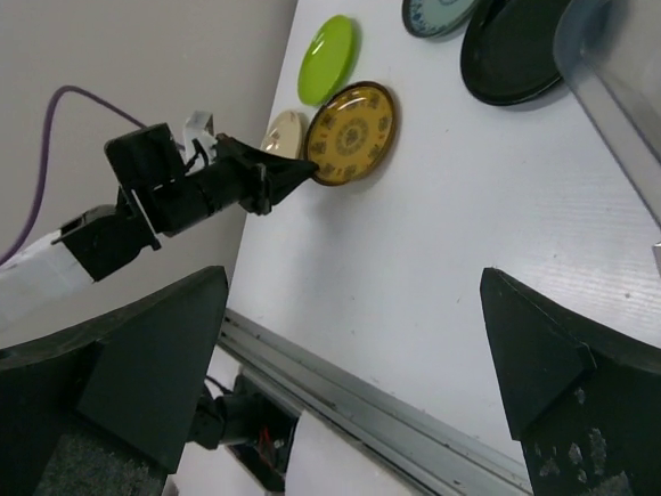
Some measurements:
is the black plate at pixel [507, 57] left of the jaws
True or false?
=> false
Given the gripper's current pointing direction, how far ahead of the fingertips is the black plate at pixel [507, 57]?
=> 12.1 inches along the approach axis.
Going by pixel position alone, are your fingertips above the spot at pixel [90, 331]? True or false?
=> True.
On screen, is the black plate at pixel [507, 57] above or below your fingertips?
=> The black plate at pixel [507, 57] appears above the fingertips in the picture.
